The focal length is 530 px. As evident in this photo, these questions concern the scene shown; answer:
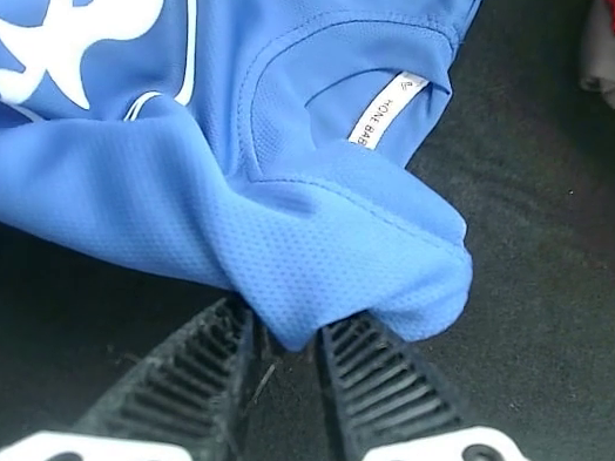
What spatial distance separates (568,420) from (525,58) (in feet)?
0.527

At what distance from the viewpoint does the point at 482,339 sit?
232 millimetres

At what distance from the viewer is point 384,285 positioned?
0.121 metres

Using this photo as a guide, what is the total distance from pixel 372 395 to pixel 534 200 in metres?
0.172

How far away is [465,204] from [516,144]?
0.119ft

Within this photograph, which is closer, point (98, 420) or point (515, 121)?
point (98, 420)

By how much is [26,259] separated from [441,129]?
0.571ft

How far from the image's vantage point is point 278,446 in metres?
0.218

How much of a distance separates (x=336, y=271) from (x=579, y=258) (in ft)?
0.545

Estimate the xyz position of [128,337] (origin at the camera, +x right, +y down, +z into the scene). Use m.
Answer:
(-0.069, 0.041, 0.209)

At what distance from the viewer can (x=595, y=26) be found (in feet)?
0.707

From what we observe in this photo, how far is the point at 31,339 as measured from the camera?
204mm

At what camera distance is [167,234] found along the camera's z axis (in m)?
0.126

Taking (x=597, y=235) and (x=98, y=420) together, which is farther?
(x=597, y=235)

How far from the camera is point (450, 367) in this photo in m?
0.229

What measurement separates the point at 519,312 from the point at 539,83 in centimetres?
10.1

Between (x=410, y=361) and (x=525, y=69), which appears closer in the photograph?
(x=410, y=361)

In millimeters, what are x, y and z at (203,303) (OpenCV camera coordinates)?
(-41, 29, 212)

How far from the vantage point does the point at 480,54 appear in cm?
23.1

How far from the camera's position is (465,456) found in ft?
0.260

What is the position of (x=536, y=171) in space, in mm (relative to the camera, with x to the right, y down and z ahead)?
(101, -26, 236)
